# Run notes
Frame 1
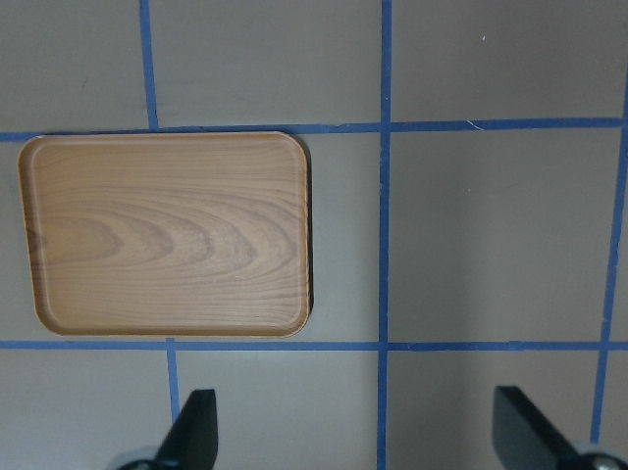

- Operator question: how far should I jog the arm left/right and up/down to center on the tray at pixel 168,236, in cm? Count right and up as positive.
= (-17.9, 1.9)
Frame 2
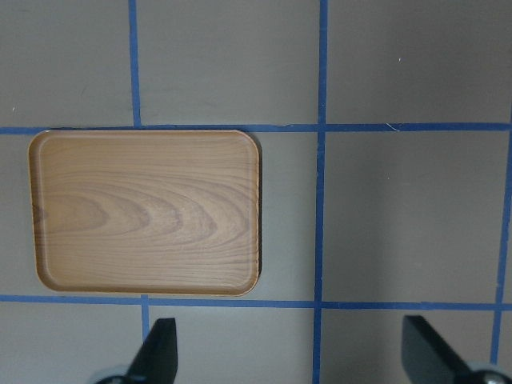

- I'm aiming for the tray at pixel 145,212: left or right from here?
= left
